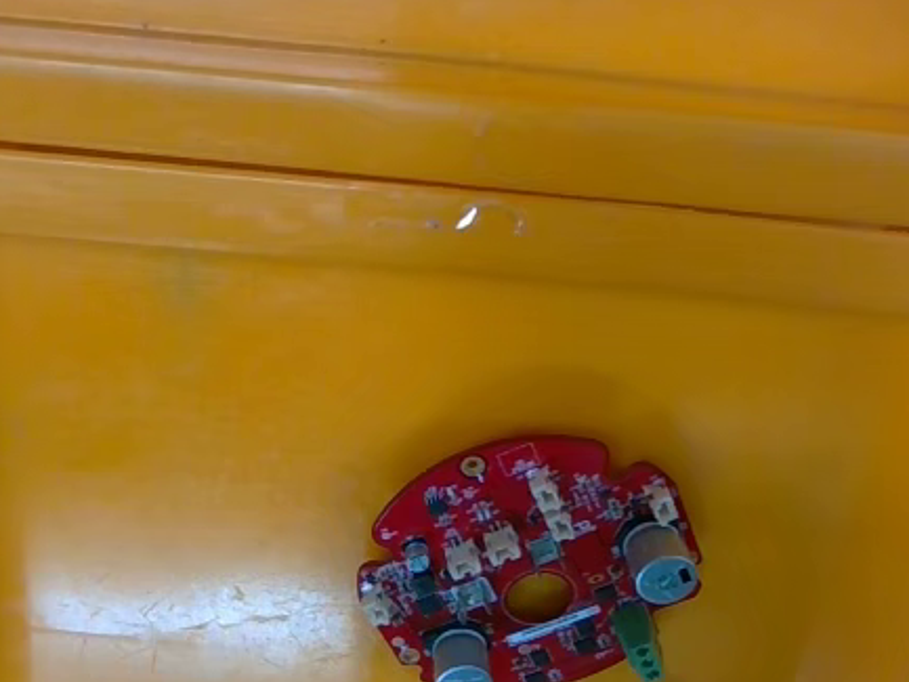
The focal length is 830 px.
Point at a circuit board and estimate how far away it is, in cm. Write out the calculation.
Pixel: (458, 542)
Endpoints: (368, 616), (682, 511)
Size in pixels = √((682 - 368)² + (616 - 511)²) = 331 px
Actual size ≈ 9.0 cm
Depth = focal length × actual size / size in pixels = 830 × 9.0 / 331 = 22.6 cm
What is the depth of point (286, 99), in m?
0.14
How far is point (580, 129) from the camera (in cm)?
13.6
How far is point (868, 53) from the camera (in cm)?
19.0
